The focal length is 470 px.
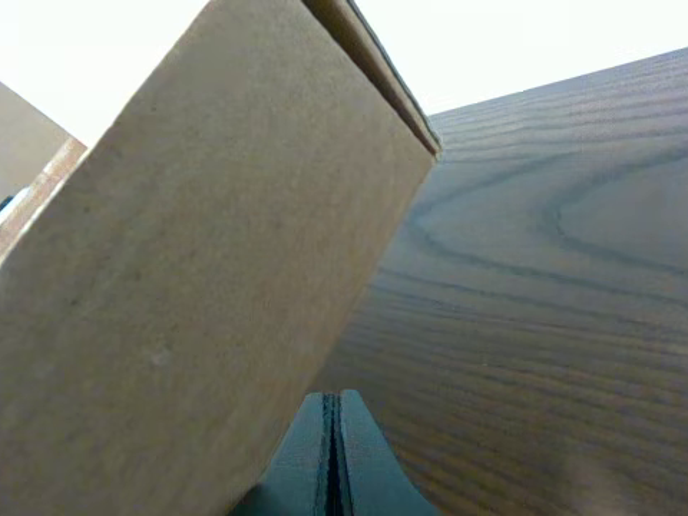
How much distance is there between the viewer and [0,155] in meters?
0.656

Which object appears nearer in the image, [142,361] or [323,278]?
[142,361]

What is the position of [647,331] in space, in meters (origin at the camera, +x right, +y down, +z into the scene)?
(0.110, 0.027, 0.170)

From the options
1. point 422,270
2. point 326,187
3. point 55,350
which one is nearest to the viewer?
point 55,350

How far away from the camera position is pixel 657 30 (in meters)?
0.238

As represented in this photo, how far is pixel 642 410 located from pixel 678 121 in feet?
0.452

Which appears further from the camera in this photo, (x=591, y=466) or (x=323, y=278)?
(x=591, y=466)

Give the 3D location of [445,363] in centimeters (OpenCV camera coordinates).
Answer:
(4.7, 5.0, 21.9)

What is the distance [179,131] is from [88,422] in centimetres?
4.1

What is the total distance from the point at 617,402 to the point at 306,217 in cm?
14.2

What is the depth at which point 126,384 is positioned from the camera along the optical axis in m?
0.063

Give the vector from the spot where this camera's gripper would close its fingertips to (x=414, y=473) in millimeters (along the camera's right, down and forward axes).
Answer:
(32, 57, 101)

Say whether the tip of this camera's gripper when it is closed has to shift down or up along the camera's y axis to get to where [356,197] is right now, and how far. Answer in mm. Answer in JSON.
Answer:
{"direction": "up", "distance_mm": 46}

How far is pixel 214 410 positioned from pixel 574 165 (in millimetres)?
228

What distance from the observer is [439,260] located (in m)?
0.262

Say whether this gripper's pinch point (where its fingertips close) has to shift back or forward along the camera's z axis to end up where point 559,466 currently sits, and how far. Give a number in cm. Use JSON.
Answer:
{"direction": "forward", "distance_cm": 6.8}

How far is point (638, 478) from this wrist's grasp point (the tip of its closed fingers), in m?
0.113

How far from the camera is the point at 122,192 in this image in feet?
0.202

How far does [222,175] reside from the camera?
0.072 meters

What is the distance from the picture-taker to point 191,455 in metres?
0.068

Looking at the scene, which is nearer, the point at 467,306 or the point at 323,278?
the point at 323,278

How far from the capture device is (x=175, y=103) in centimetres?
6.6

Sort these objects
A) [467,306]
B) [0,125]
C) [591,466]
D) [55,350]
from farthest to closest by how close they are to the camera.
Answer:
[0,125]
[467,306]
[591,466]
[55,350]

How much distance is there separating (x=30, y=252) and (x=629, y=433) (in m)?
0.176

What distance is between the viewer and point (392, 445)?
0.693 ft

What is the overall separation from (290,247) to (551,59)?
26.6cm

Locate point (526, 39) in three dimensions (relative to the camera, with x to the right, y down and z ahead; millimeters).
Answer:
(108, -130, 275)
